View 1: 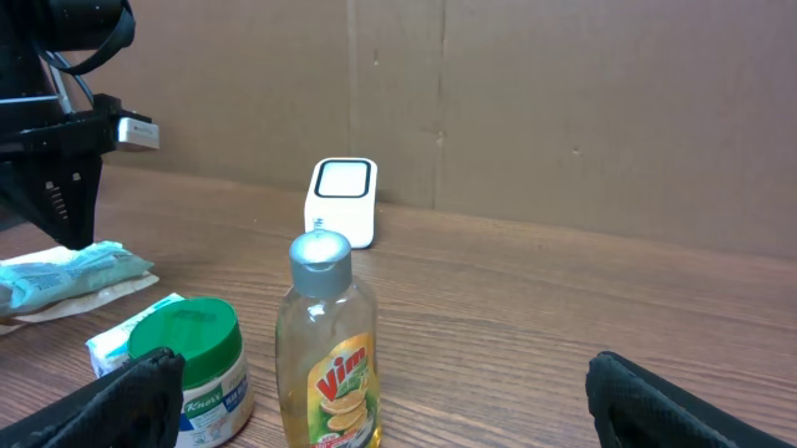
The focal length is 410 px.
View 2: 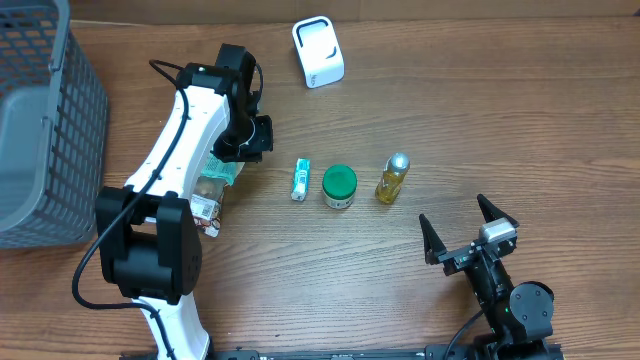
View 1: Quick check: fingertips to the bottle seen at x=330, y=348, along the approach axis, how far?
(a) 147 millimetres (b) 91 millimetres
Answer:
(b) 91 millimetres
